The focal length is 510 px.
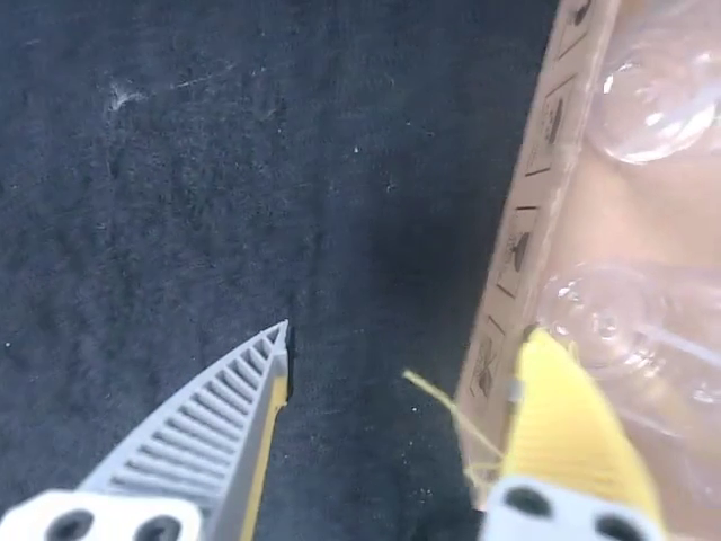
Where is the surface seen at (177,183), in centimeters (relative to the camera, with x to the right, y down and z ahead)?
(-5.2, -2.5, 15.7)

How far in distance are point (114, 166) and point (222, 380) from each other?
0.087 metres

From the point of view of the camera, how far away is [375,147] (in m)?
0.152

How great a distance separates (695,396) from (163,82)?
0.182 m

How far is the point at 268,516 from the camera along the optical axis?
0.168 meters

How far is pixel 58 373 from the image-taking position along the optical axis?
0.546ft

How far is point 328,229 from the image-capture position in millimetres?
155

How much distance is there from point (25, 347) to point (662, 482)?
19.9 centimetres

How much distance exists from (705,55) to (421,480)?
5.88 inches

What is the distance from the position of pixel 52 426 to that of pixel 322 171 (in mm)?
122

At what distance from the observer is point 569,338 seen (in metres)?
0.146

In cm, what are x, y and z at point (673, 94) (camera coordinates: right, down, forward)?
(9.1, -4.8, 14.3)

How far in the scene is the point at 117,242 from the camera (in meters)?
0.160

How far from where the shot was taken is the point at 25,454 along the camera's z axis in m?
0.171

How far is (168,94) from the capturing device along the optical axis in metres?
0.154

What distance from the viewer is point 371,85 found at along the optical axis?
0.150m

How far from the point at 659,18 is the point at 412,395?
0.129m

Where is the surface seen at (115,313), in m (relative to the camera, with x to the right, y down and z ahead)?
(-0.073, 0.016, 0.163)
